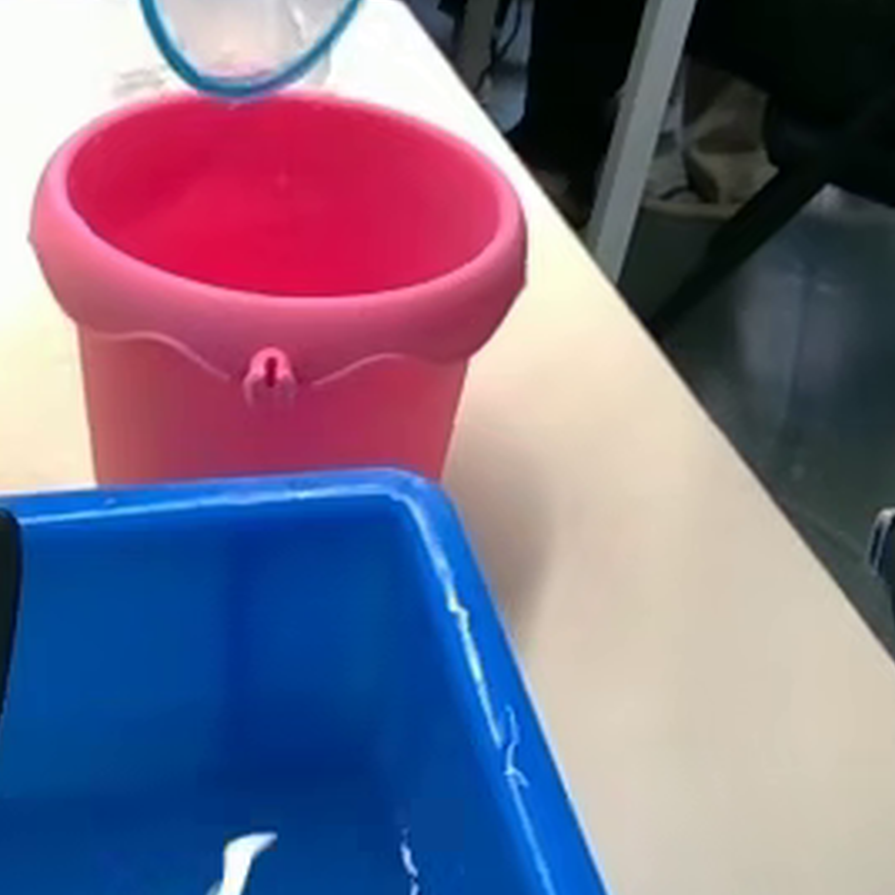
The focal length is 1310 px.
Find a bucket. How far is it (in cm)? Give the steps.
Position in the image: (222, 352)
Edges: (56, 291), (523, 280)
Apparent span = √((523 - 56)² + (291 - 280)²) = 467 px
Real span ≈ 10.0 cm
Distance = focal length · real span / apparent span = 1310 · 10.0 / 467 = 28.1 cm
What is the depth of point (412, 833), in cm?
23.5
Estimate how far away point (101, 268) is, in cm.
26.4
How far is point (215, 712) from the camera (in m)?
0.241
